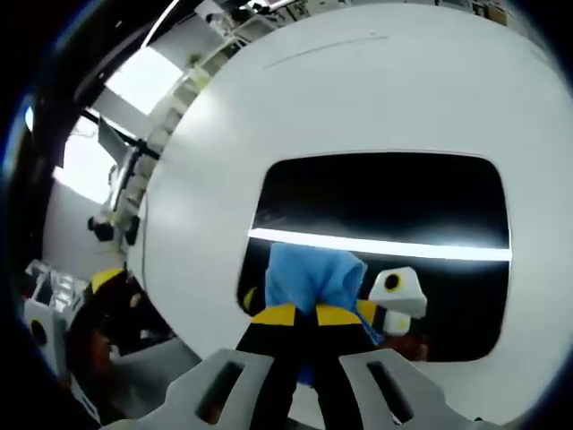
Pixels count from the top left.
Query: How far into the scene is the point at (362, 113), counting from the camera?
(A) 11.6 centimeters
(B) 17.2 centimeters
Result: B
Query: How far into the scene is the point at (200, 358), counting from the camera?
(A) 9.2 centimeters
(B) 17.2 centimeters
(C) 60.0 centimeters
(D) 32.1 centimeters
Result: B
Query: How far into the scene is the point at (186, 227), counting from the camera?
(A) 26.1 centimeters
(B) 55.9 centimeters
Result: A
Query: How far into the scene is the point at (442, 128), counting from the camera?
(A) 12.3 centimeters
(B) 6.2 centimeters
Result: A
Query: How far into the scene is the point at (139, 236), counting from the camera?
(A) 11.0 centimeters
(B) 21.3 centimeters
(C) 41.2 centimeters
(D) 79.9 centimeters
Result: C
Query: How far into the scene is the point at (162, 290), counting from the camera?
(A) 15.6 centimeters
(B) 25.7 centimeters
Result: B
